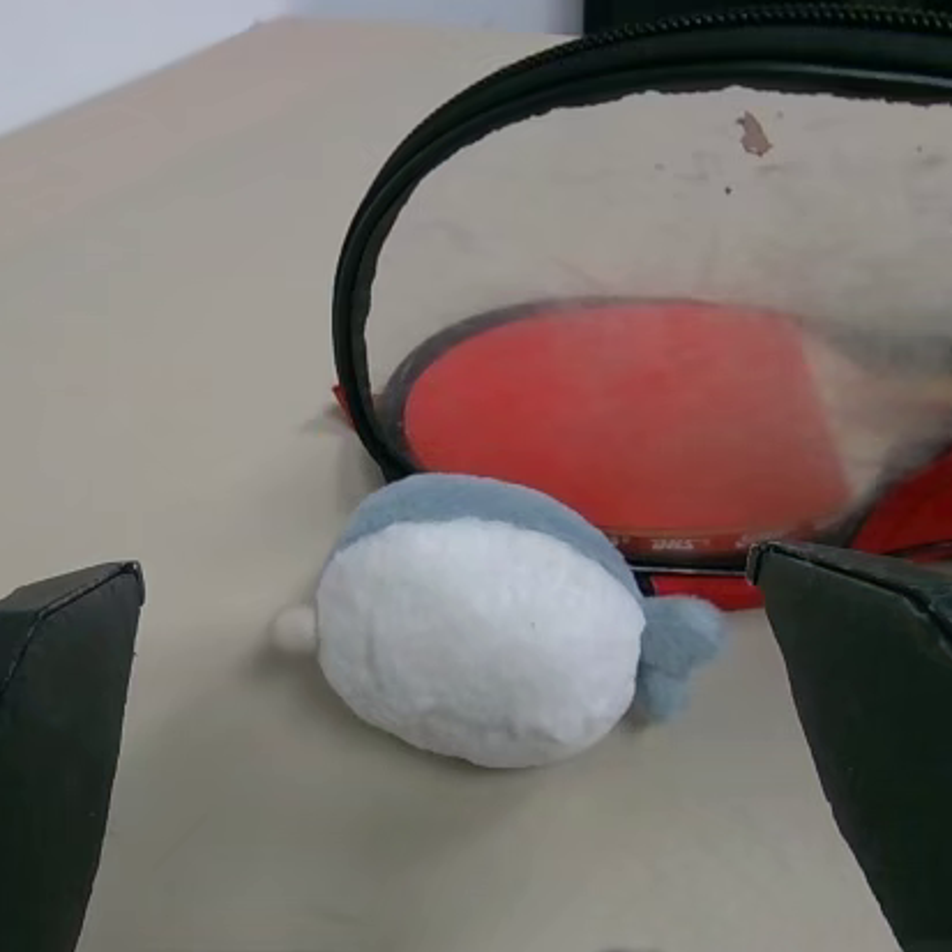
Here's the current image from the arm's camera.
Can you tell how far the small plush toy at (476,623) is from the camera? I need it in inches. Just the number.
7.4
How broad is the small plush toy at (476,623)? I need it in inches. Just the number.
2.8
